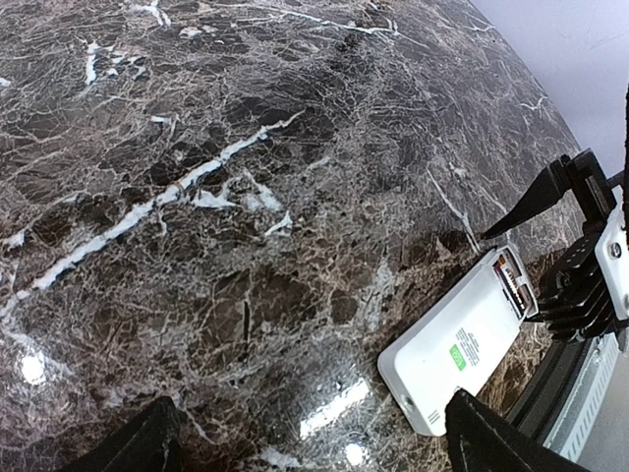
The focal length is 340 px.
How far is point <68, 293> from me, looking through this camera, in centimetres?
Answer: The camera is separated from point <68, 293> by 11.6 cm.
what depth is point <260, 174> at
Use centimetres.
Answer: The range from the camera to point <260, 174> is 17.2 cm.
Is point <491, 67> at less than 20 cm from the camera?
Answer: no
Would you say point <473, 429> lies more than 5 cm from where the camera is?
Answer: yes
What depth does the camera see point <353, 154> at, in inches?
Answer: Looking through the camera, point <353, 154> is about 8.0 in away.
